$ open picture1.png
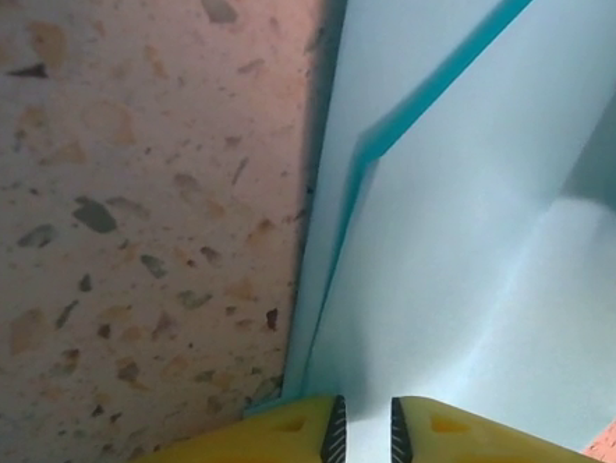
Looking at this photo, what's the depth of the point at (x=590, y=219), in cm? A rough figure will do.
11
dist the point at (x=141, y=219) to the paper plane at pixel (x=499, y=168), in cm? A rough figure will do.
6
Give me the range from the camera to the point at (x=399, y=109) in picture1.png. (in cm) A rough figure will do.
8
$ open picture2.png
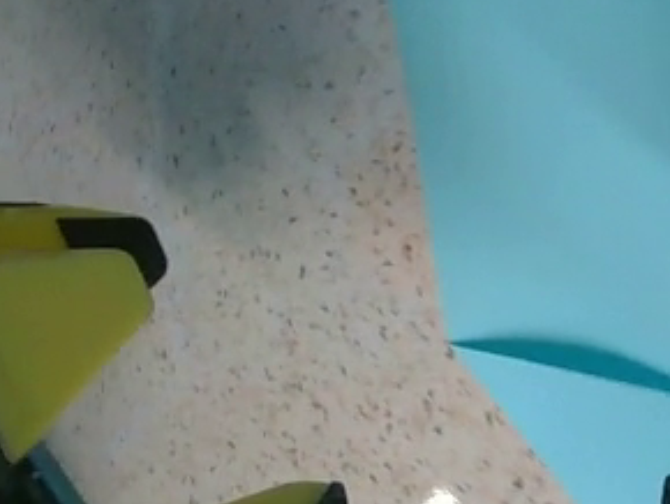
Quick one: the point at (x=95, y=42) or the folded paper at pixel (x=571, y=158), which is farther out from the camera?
point at (x=95, y=42)
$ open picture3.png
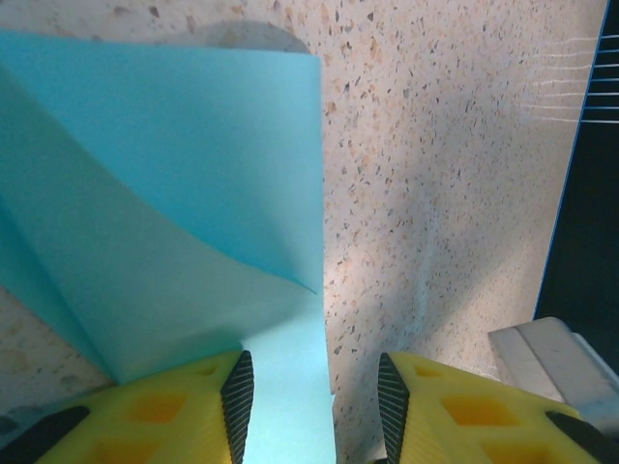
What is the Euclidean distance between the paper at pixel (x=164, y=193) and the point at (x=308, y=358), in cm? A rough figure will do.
7
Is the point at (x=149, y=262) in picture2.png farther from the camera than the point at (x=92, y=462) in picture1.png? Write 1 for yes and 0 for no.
1
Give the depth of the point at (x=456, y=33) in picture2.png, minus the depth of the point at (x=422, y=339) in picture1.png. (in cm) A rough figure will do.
8
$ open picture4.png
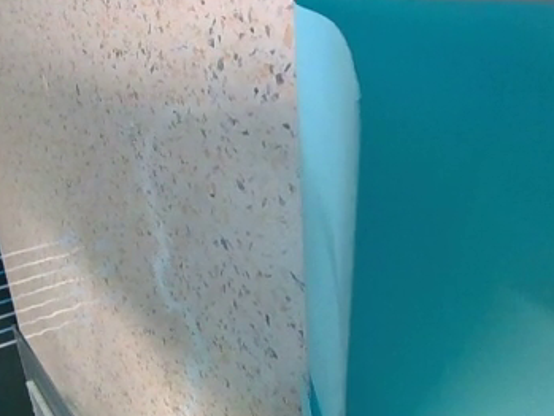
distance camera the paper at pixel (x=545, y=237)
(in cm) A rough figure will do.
10
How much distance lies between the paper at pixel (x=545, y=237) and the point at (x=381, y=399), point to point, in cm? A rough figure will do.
6
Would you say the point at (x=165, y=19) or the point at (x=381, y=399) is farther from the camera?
point at (x=165, y=19)
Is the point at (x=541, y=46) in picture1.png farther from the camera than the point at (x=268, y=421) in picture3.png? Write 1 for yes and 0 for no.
0
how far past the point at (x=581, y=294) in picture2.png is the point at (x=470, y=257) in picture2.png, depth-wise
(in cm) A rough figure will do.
3
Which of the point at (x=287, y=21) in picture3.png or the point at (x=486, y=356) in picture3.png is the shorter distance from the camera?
point at (x=287, y=21) in picture3.png
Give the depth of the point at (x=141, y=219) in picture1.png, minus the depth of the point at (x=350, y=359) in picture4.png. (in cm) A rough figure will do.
-8
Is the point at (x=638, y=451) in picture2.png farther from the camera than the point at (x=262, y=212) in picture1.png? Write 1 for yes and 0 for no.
1
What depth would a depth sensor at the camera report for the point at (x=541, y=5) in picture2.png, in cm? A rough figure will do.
15
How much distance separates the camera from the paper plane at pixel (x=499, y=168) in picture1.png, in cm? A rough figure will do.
9
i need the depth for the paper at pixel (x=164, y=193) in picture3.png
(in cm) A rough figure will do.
7
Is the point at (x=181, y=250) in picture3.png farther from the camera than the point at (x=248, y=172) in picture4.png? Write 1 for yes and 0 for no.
0
